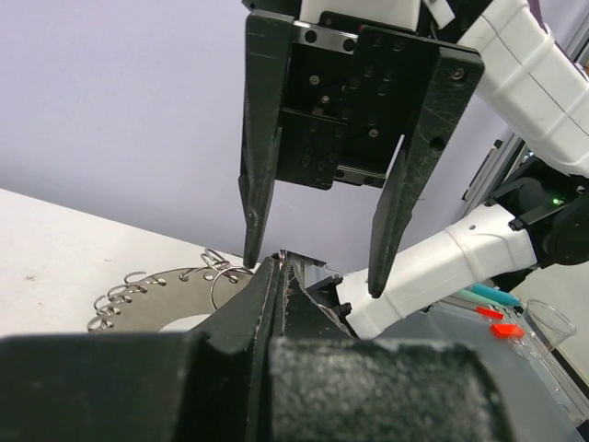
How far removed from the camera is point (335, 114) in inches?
8.10

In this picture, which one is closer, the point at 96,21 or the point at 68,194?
the point at 96,21

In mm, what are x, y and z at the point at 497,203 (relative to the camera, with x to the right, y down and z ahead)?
(209, -23, 367)

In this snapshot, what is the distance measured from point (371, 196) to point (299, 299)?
1.962 ft

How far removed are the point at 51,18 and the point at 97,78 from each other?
96 millimetres

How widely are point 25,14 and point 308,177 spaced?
0.58 meters

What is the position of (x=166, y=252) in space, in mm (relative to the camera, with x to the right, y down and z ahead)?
(-214, 47, 611)

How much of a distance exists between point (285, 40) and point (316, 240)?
565 millimetres

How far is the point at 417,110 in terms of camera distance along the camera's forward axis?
0.18 meters

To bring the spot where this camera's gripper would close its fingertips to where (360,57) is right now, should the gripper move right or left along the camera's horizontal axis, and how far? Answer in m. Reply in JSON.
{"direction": "right", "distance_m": 0.039}

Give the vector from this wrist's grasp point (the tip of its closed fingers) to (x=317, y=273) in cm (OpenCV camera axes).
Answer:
(5.5, 7.6, 56.1)

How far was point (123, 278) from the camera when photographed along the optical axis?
527 millimetres

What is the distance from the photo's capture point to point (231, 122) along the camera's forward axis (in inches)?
23.93

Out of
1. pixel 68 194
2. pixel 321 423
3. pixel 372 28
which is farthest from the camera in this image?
pixel 68 194

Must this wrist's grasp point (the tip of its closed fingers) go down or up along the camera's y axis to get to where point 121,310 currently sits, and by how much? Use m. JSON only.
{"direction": "down", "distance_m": 0.097}

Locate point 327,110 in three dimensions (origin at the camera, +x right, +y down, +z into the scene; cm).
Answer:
(2.0, -6.5, 20.5)

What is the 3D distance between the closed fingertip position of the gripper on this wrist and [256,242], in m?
0.03

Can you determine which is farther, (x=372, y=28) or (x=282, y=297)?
(x=372, y=28)

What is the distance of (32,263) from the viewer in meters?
0.49

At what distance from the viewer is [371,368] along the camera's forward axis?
0.105ft

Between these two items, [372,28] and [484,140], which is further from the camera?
[484,140]

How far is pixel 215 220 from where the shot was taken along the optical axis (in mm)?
696

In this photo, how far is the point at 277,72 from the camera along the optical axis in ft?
0.57

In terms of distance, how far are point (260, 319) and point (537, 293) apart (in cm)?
231.6

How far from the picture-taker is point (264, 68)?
17.5cm

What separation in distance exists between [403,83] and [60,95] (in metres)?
0.61

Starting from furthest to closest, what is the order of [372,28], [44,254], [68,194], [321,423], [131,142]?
[68,194] → [131,142] → [44,254] → [372,28] → [321,423]
